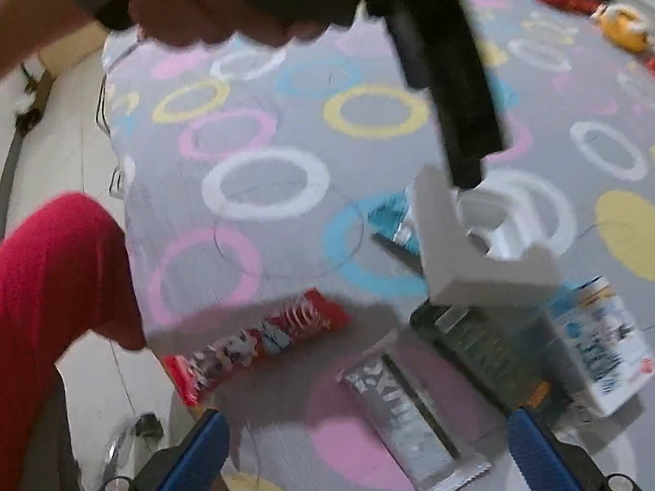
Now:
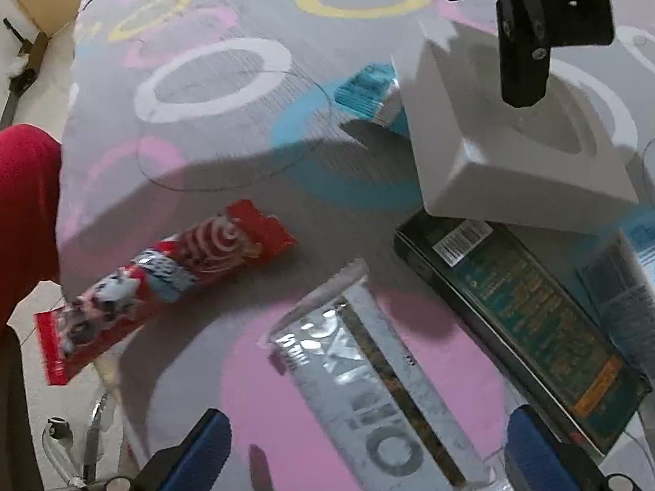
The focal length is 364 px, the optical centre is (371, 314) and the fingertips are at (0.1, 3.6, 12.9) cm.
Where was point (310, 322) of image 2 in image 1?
[367, 366]
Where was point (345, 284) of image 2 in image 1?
[386, 344]
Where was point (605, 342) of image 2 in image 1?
[539, 372]
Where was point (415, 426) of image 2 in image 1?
[429, 423]
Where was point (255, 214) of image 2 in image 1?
[322, 299]
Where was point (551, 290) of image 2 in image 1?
[504, 344]
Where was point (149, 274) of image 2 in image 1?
[264, 336]
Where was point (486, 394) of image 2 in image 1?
[470, 405]
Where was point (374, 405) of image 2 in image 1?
[405, 413]
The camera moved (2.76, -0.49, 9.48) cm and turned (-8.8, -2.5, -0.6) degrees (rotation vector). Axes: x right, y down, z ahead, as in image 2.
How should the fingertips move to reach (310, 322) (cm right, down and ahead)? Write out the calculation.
Same point in image 1: (367, 366)
Lens distortion: small
Corrected for the turn = (367, 366) rotated by (8.8, 2.5, 0.6) degrees = (383, 310)
Disparity in x = 383 - 310 = 73 px
Pixels from centre = 383 - 371 = 12 px
Depth = (focal length * move right - pixels from centre * move ahead) / disparity = (364 * 2.76 - 12 * 9.48) / 73 = (1004.64 - 113.76) / 73 = 890.88 / 73 = 12.2 cm
Right of the camera = (x - centre x) * depth / focal length = (310 - 371) * 12.2 / 364 = -2.0 cm
Down from the camera = (y - centre y) * depth / focal length = (322 - 314) * 12.2 / 364 = 0.3 cm
Offset = (right, down, depth) - fingertips = (-2.0, 0.3, 12.2) - (0.1, 3.6, 12.9) = (-2.1, -3.3, -0.7) cm
Between the fingers? no
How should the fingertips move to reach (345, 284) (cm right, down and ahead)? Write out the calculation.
Same point in image 1: (386, 344)
Lens distortion: small
Corrected for the turn = (386, 344) rotated by (8.8, 2.5, 0.6) degrees = (402, 288)
Disparity in x = 402 - 345 = 57 px
Pixels from centre = 402 - 371 = 31 px
Depth = (focal length * move right - pixels from centre * move ahead) / disparity = (364 * 2.76 - 31 * 9.48) / 57 = (1004.64 - 293.88) / 57 = 710.76 / 57 = 12.5 cm
Right of the camera = (x - centre x) * depth / focal length = (345 - 371) * 12.5 / 364 = -0.9 cm
Down from the camera = (y - centre y) * depth / focal length = (284 - 314) * 12.5 / 364 = -1.0 cm
Offset = (right, down, depth) - fingertips = (-0.9, -1.0, 12.5) - (0.1, 3.6, 12.9) = (-1.0, -4.6, -0.4) cm
Between the fingers? no
